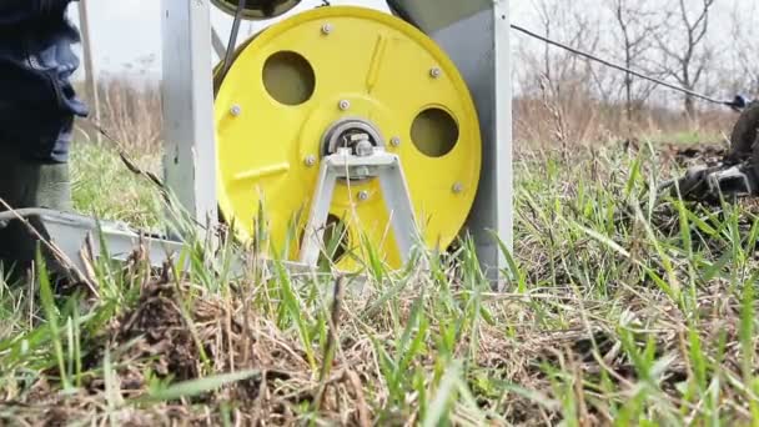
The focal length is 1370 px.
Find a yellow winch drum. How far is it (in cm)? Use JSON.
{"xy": [322, 114], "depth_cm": 201.1}
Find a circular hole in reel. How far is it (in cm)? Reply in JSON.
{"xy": [288, 78], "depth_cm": 201.6}
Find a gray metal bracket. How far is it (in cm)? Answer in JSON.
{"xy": [361, 170], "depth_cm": 198.4}
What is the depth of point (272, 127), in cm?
198.4
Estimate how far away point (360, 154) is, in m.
1.984
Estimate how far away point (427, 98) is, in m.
2.089
